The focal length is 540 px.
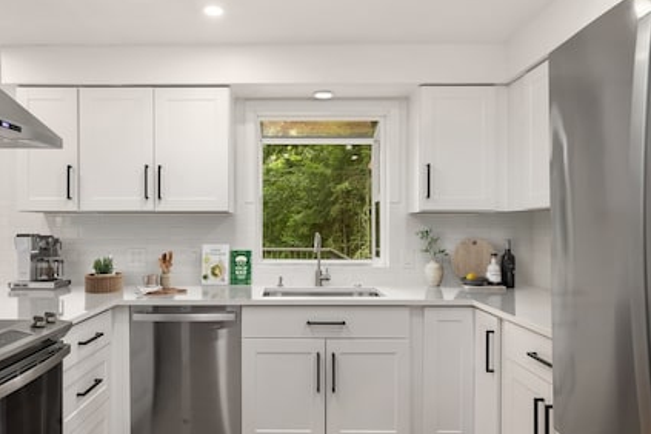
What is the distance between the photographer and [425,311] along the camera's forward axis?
310 cm

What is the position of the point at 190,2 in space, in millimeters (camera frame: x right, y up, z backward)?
(-697, 1093, -2766)

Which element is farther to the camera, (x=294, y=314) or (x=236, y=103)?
(x=236, y=103)

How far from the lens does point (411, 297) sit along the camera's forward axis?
3.14m

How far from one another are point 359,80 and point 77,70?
69.3 inches

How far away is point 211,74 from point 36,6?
1.03 m

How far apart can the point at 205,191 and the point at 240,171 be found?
46cm

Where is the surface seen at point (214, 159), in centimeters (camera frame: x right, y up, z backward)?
(-71, 36, -339)

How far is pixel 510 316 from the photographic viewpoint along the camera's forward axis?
8.37 feet

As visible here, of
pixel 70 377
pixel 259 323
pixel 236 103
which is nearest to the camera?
pixel 70 377

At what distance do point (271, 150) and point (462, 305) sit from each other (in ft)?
5.64

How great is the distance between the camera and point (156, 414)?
2896 millimetres

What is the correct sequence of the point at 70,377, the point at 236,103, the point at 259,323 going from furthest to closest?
the point at 236,103
the point at 259,323
the point at 70,377

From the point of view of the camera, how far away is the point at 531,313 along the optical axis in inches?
101

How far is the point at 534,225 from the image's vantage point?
3.74 meters

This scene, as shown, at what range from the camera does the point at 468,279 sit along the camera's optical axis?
3520 mm

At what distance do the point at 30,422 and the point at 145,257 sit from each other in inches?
76.0

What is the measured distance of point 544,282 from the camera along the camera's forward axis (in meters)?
3.54

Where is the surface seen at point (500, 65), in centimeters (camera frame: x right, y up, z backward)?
(107, 93, -349)

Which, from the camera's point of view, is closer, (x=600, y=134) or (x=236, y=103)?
(x=600, y=134)

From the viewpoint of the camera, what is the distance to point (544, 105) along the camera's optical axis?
301 cm

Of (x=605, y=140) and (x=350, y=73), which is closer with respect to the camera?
(x=605, y=140)

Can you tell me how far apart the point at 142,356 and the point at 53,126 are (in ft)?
5.09
